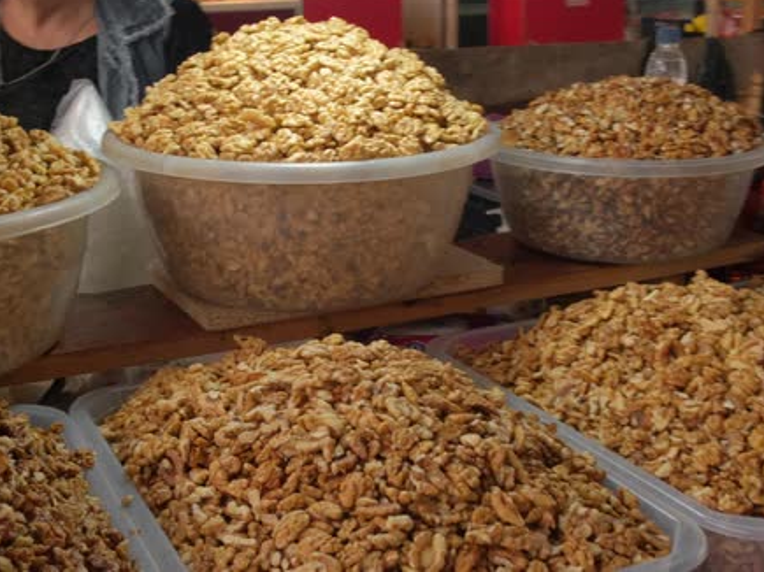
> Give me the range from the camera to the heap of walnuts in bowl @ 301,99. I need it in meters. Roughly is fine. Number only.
1.94
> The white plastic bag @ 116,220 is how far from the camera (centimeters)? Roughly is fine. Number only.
212
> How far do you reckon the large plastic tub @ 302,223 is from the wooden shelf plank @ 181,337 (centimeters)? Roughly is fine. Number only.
22
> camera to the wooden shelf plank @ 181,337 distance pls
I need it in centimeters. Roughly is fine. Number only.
197
